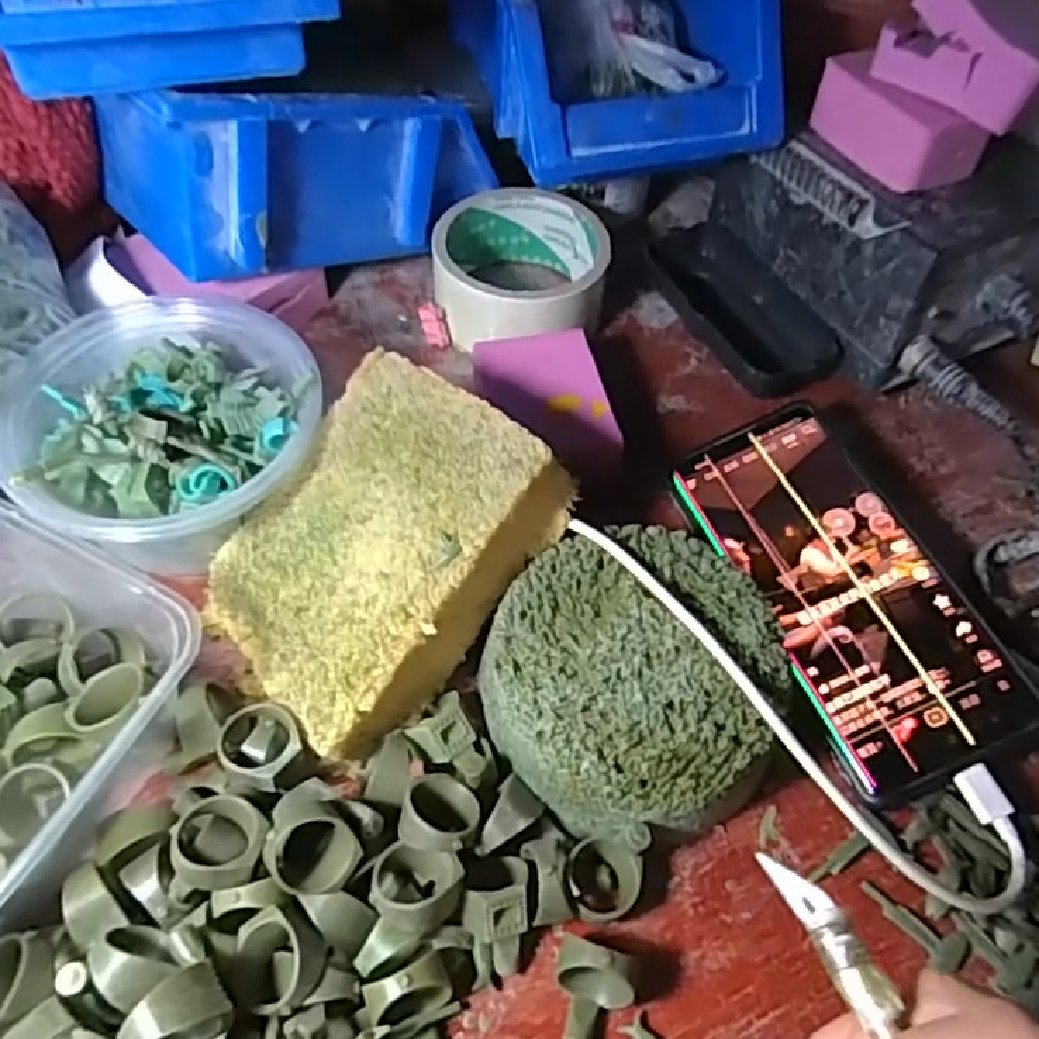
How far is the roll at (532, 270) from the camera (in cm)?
41.2
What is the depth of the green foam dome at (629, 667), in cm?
29.3
